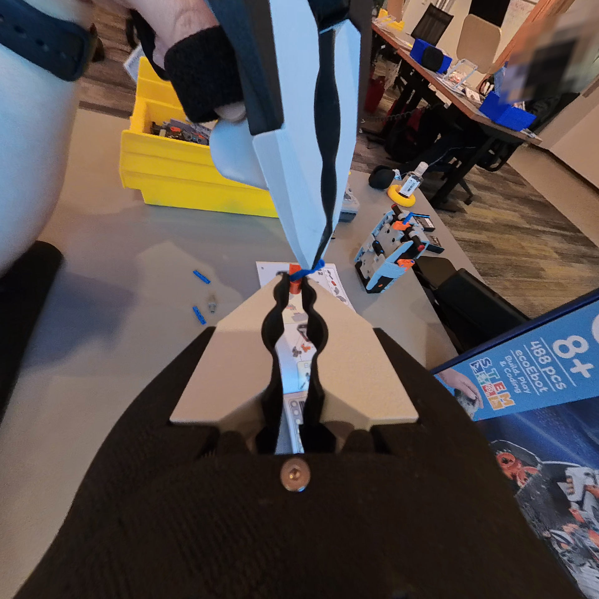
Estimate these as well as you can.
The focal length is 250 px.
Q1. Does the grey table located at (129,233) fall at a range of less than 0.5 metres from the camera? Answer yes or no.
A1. Yes

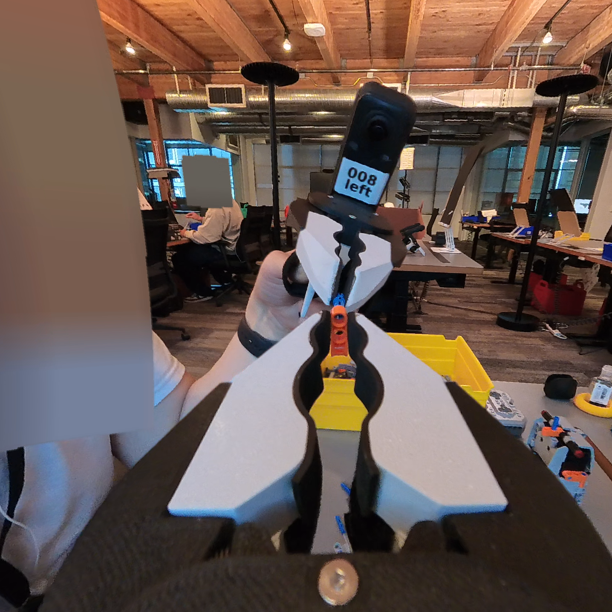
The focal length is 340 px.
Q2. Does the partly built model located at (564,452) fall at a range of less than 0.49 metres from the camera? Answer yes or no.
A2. Yes

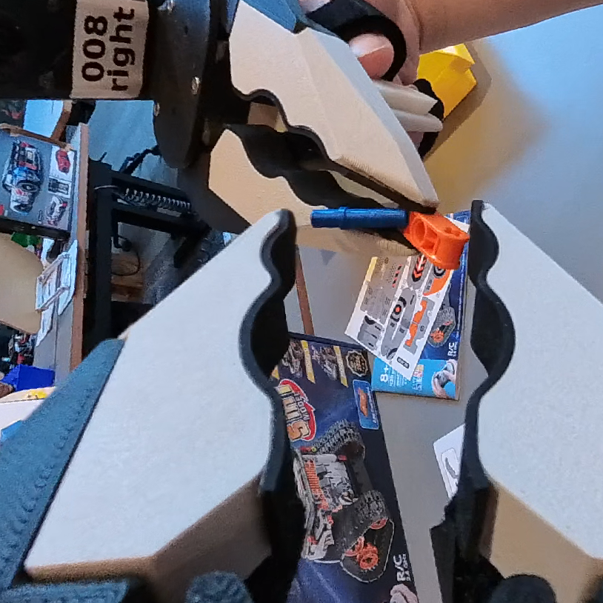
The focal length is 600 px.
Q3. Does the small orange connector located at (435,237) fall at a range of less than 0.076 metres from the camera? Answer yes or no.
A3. No

